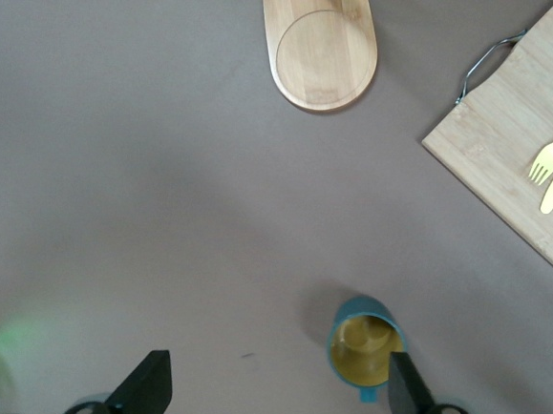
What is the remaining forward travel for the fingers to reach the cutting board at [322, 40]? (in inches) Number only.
13.2
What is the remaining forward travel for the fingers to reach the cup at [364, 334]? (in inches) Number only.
12.0
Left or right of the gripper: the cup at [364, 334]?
right
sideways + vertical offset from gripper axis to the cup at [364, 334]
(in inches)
3.5 to the right, then 3.8 down
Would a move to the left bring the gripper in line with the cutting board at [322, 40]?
nope
